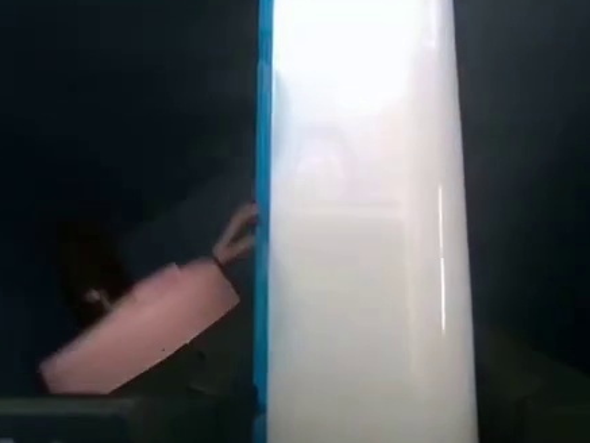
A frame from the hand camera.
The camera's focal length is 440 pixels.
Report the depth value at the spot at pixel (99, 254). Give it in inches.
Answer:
11.7 inches.
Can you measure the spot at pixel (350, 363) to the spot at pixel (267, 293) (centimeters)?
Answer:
1.7 centimeters.
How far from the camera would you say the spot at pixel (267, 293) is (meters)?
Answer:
0.072 meters.
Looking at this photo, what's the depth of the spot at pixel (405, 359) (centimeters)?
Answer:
6.8 centimeters.
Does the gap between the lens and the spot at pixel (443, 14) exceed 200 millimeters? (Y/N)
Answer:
N.
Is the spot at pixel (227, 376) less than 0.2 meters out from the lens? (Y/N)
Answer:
Y.
